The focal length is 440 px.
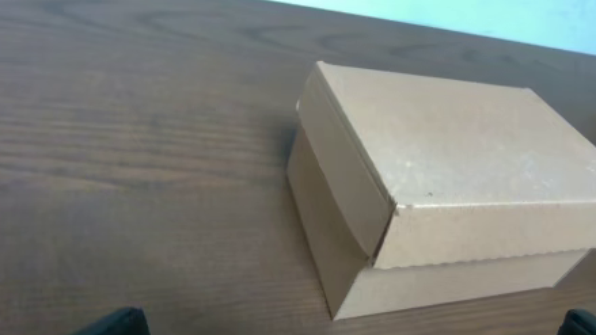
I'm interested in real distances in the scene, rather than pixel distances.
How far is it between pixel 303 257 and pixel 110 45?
0.282 m

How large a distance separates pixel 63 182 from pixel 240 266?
127mm

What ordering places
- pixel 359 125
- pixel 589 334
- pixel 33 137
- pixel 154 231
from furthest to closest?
1. pixel 33 137
2. pixel 154 231
3. pixel 359 125
4. pixel 589 334

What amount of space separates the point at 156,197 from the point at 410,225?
181 millimetres

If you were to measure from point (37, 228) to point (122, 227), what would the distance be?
4.4cm

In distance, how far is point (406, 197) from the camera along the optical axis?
0.200m

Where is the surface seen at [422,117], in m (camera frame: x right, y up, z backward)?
(0.077, 0.031, -0.265)

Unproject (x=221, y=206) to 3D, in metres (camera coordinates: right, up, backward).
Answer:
(-0.052, -0.028, -0.315)

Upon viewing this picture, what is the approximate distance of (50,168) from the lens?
307 mm

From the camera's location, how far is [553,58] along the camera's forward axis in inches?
29.45

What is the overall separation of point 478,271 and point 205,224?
0.179 meters

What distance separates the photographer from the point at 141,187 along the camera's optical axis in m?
0.312

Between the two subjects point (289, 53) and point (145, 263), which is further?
point (289, 53)

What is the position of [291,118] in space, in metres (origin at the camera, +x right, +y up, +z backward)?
(-0.005, 0.045, -0.414)

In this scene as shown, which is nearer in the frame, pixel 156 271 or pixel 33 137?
pixel 156 271

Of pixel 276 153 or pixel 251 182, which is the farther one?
pixel 276 153

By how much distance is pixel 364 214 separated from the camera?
0.218m

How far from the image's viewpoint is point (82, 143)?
33.0 cm

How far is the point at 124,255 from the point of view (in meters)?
0.269

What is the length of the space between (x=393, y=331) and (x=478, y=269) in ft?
0.216

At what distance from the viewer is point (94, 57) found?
41.2cm

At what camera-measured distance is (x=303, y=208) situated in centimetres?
31.8

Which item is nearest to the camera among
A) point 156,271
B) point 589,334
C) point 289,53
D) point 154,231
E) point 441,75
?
point 589,334
